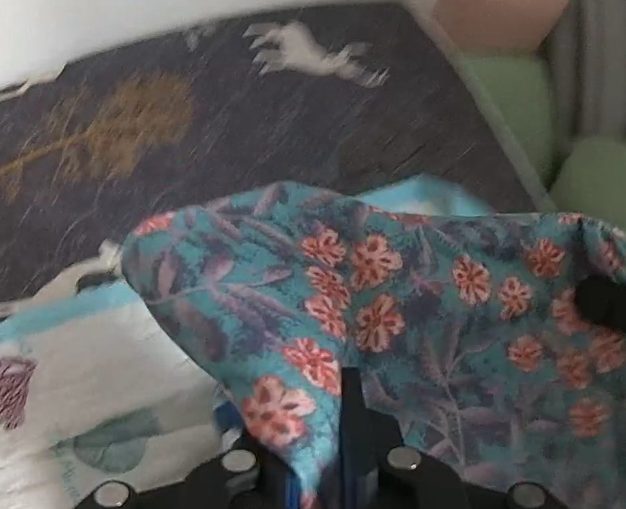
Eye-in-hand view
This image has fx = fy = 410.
how much further back is the surface at (330, 154) compared to the floral garment @ (437, 311) Answer: 49.4 cm.
how much further back is the surface at (125, 139) compared to the surface at (111, 349) Answer: 18.5 cm.
how much further back is the surface at (576, 117) compared to the surface at (69, 491) Answer: 62.8 cm.
Estimate the distance from the camera to the surface at (404, 111). Answer: 72.2 cm.
What's the distance to the surface at (35, 391) from the camera position? Answer: 39.1 cm.
distance from the floral garment @ (437, 311) to the surface at (125, 139)? Answer: 62.5 cm.
What's the length of the vector from the surface at (576, 117) to the surface at (330, 154)? Answer: 82.1 cm.
